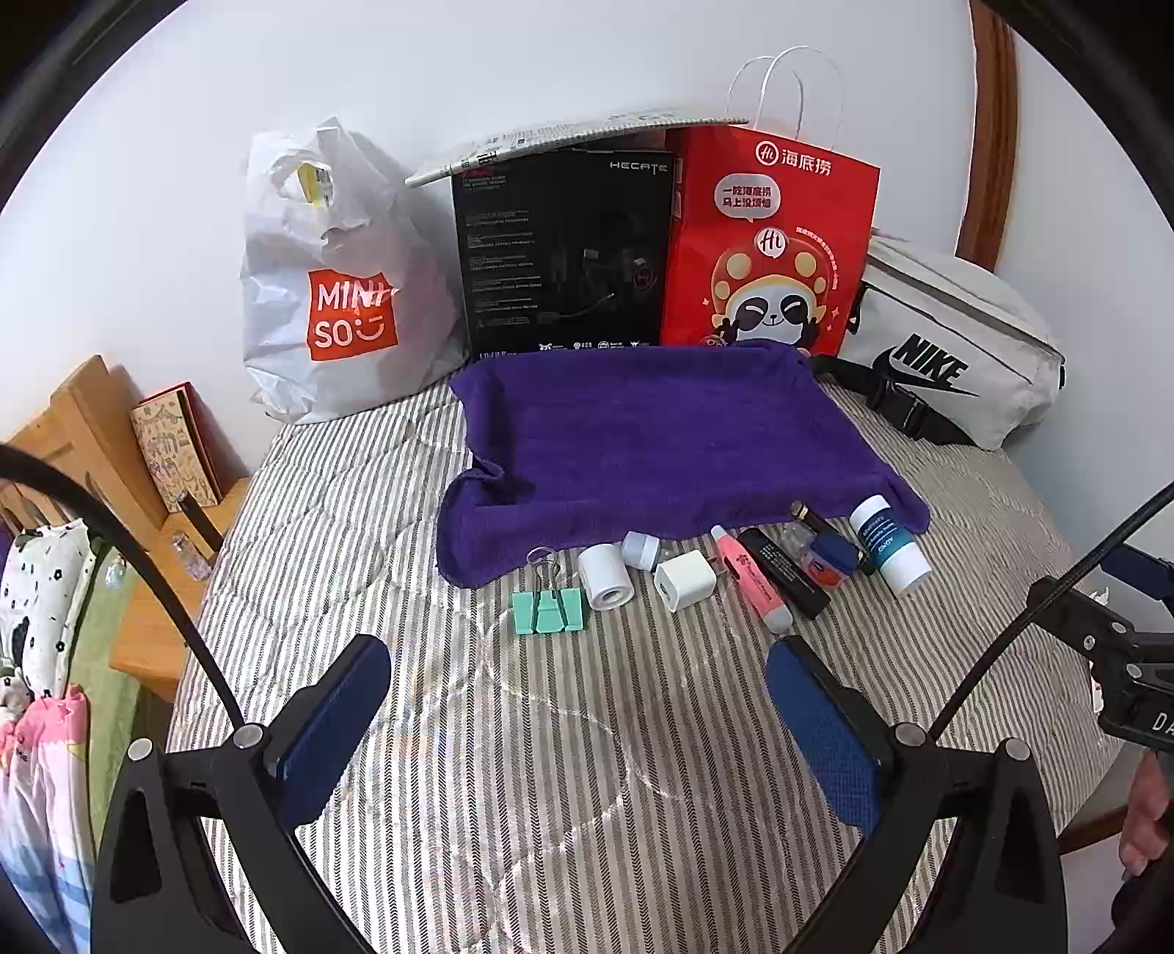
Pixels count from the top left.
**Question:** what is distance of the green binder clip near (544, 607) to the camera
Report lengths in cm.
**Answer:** 26.5cm

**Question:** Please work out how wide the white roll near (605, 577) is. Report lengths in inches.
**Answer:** 1.1in

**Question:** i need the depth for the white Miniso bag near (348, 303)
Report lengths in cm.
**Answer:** 32.2cm

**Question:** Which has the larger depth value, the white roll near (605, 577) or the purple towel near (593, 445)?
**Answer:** the purple towel

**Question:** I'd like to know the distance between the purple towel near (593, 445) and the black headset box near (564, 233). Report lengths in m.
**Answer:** 0.212m

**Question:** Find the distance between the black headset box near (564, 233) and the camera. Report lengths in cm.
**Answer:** 37.4cm

